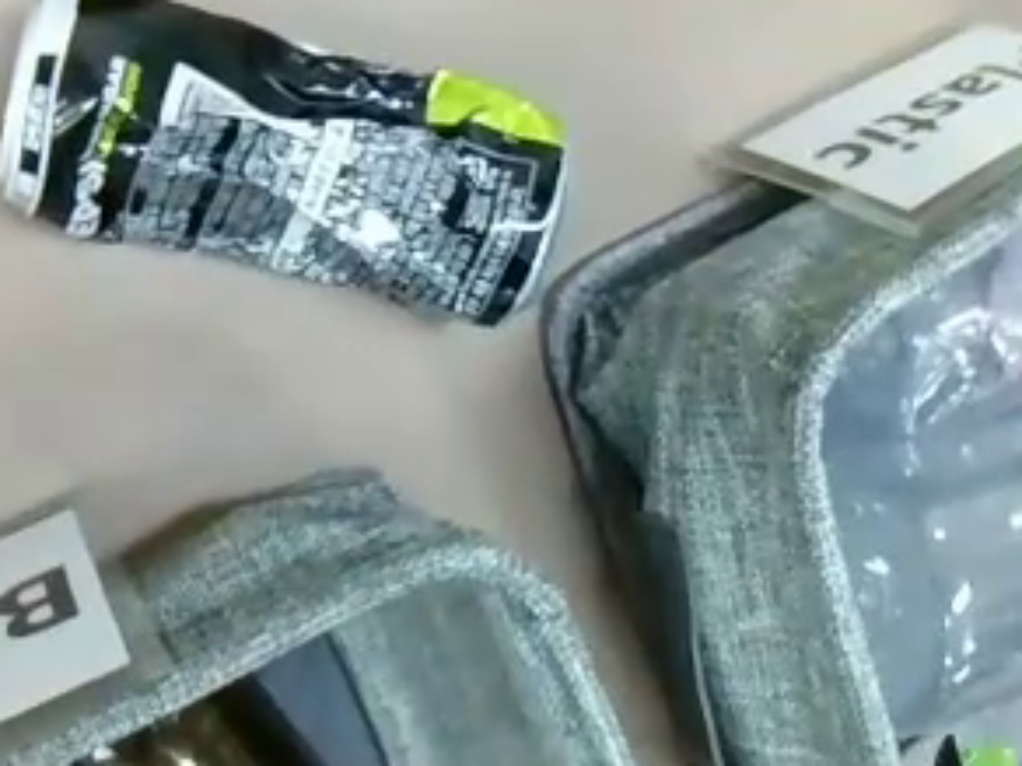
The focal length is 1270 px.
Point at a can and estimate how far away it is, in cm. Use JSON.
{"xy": [173, 124], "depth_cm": 26.5}
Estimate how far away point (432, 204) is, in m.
0.285
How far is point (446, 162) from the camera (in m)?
0.283
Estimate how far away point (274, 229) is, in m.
0.294
